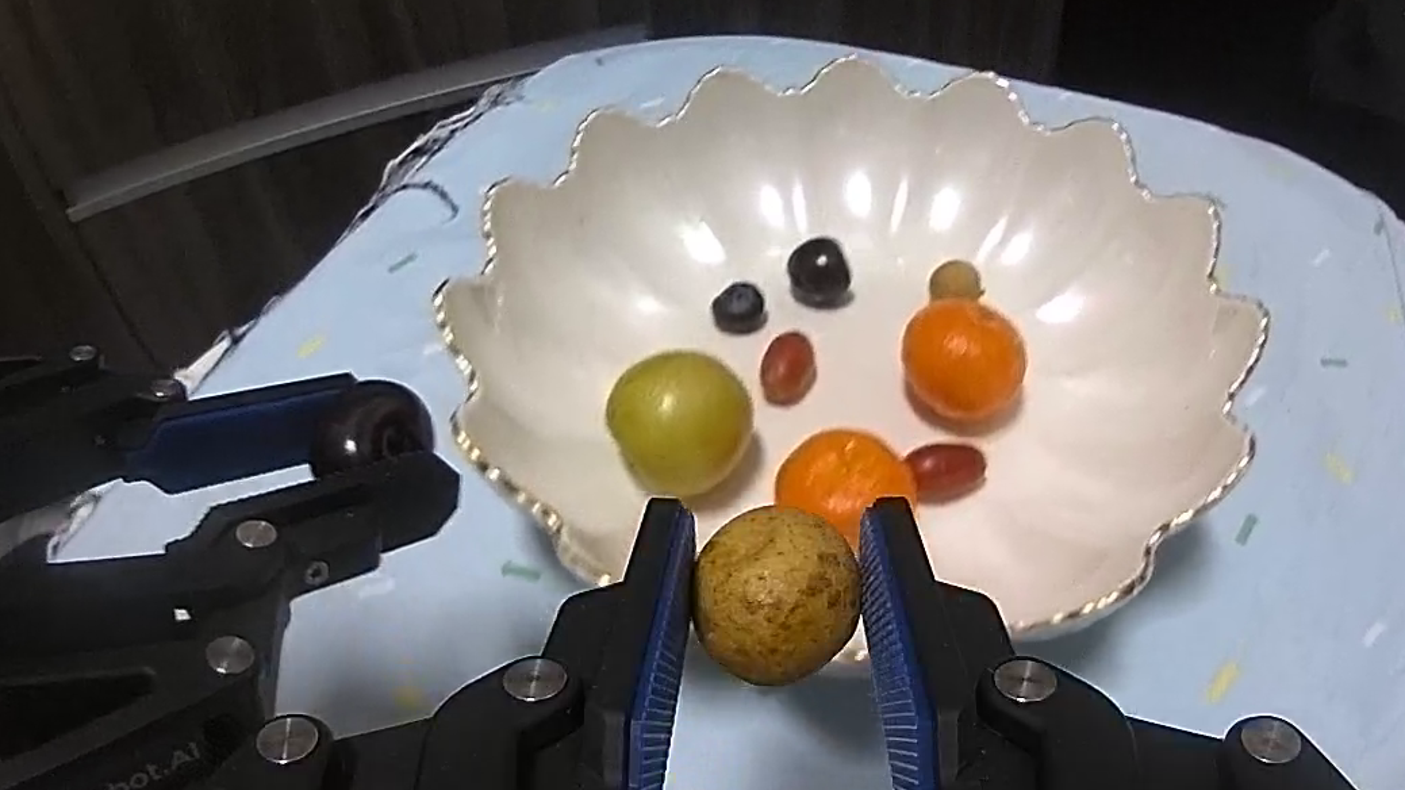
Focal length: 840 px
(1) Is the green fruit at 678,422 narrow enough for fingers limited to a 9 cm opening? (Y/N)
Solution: Y.
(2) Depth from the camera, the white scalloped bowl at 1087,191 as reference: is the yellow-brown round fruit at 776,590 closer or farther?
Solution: Closer.
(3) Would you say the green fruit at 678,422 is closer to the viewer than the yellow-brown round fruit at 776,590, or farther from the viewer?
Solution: Farther.
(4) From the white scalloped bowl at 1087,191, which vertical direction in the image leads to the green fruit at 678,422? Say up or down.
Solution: Down.
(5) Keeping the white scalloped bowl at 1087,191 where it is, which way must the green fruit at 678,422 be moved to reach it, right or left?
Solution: Right.
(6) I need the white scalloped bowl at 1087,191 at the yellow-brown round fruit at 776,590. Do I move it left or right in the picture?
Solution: Left.
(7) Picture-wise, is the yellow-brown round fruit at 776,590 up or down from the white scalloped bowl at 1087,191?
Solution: Down.
